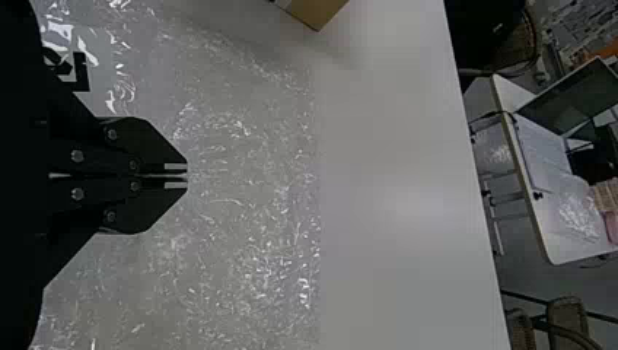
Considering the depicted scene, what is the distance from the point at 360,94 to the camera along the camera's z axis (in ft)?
1.292

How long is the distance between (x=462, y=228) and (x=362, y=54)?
0.275m

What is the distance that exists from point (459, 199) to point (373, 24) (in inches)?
11.15

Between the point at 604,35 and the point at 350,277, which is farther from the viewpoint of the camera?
the point at 604,35

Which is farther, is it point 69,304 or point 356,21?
point 356,21

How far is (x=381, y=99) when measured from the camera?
41.5 cm

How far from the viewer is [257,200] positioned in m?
0.270

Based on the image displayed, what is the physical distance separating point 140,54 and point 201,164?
9.7 centimetres

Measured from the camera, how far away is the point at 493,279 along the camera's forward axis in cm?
44.8

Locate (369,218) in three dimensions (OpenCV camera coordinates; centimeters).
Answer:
(6.0, 4.8, 34.3)

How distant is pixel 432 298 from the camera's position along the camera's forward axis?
364mm

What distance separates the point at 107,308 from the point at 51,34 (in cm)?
18.5

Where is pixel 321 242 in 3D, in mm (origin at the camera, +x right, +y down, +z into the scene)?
(7, 65, 297)

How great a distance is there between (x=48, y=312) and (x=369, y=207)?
0.273 metres

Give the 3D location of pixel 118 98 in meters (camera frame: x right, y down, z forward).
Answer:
(-0.141, -0.054, 0.226)

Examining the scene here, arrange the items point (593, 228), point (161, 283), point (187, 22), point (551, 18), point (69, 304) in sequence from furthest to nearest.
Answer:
1. point (551, 18)
2. point (593, 228)
3. point (187, 22)
4. point (161, 283)
5. point (69, 304)

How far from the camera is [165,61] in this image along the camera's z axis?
0.835ft

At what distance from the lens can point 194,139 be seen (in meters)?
0.251

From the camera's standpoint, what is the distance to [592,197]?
45.39 inches

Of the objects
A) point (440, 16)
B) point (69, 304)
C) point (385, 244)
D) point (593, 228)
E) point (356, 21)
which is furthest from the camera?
point (593, 228)

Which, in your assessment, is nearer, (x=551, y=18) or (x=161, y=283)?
(x=161, y=283)

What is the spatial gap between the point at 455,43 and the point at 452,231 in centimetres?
109.0

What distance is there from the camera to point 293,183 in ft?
0.976
